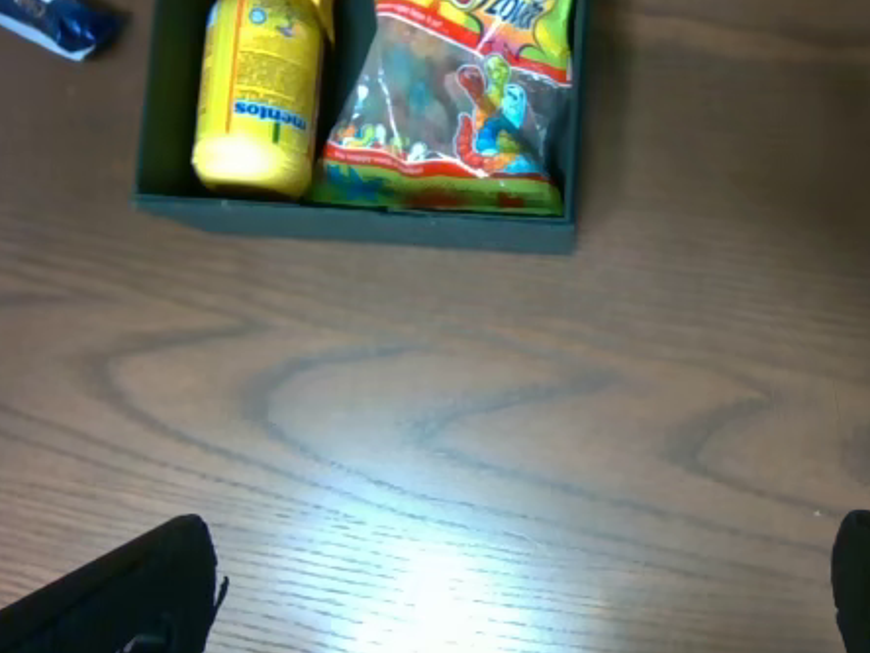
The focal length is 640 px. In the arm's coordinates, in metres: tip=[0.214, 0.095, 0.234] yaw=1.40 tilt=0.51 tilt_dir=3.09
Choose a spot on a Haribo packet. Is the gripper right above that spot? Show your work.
Haribo packet: at (437, 140)
Where the gripper would land: (545, 433)
Error right in the image: about -0.053 m
Error up in the image: about 0.146 m
Image right, in the arm's axes = (cos(yaw), sin(yaw)) = (cos(1.40), sin(1.40)) = (0.170, 0.985)
Image up, in the arm's axes = (-sin(yaw), cos(yaw)) = (-0.985, 0.170)
Move = error right * image right + error up * image up = -0.053 * (0.170, 0.985) + 0.146 * (-0.985, 0.170) = (-0.153, -0.027) m
New position = tip + move = (0.214, 0.095) + (-0.153, -0.027) = (0.061, 0.068) m
Distance to move = sqrt((-0.153)^2 + (-0.027)^2) = 0.155 m
Lined up (within 0.02 m)? 0.155 >= 0.02, so no
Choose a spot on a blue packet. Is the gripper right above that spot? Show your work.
Blue packet: at (46, 16)
Where the gripper would land: (545, 433)
Error right in the image: about -0.275 m
Error up in the image: about 0.224 m
Image right, in the arm's axes = (cos(yaw), sin(yaw)) = (cos(1.40), sin(1.40)) = (0.170, 0.985)
Image up, in the arm's axes = (-sin(yaw), cos(yaw)) = (-0.985, 0.170)
Move = error right * image right + error up * image up = -0.275 * (0.170, 0.985) + 0.224 * (-0.985, 0.170) = (-0.267, -0.233) m
New position = tip + move = (0.214, 0.095) + (-0.267, -0.233) = (-0.053, -0.138) m
Distance to move = sqrt((-0.267)^2 + (-0.233)^2) = 0.354 m
Lined up (within 0.02 m)? 0.354 >= 0.02, so no
